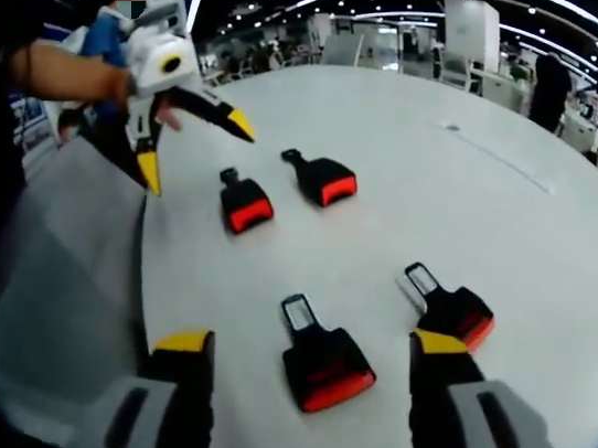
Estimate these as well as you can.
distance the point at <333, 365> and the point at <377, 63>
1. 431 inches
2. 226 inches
2

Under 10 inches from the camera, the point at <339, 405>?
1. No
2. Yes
2

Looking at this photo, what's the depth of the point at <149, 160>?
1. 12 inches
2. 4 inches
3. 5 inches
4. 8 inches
4

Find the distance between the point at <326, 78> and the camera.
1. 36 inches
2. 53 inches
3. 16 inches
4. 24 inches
1

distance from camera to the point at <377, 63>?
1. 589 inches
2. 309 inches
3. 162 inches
3

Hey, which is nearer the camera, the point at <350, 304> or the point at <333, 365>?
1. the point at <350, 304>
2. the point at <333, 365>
2

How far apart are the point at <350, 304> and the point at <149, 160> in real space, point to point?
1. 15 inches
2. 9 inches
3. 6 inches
2

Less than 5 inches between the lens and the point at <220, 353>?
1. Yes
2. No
2

